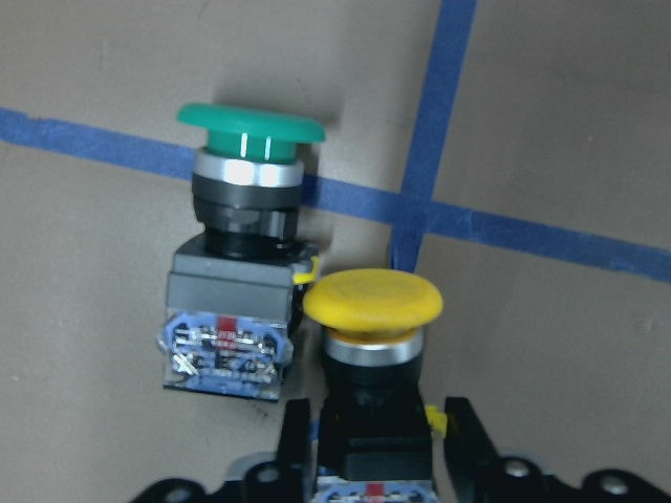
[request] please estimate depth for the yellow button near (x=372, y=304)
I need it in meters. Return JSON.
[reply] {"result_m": 0.125}
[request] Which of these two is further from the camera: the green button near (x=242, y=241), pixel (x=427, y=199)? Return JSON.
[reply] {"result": "pixel (x=427, y=199)"}
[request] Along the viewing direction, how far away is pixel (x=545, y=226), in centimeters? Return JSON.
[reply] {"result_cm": 15.2}
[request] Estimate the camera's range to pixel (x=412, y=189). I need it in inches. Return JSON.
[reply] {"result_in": 5.9}
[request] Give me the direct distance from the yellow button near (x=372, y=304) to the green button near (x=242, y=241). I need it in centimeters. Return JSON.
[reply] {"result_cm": 3.7}
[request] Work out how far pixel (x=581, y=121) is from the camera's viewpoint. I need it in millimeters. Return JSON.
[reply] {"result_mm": 146}
